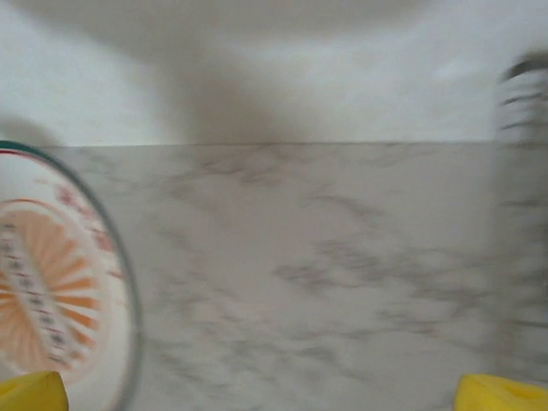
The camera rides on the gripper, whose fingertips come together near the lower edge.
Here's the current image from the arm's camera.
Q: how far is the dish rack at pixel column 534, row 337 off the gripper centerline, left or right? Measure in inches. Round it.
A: Right 9in
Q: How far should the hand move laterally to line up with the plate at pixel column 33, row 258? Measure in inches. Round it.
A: Left 6in
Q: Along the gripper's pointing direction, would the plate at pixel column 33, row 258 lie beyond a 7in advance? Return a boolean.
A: False
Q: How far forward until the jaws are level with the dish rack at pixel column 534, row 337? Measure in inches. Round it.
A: 8in
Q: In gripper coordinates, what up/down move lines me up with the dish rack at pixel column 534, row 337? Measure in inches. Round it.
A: Down 5in
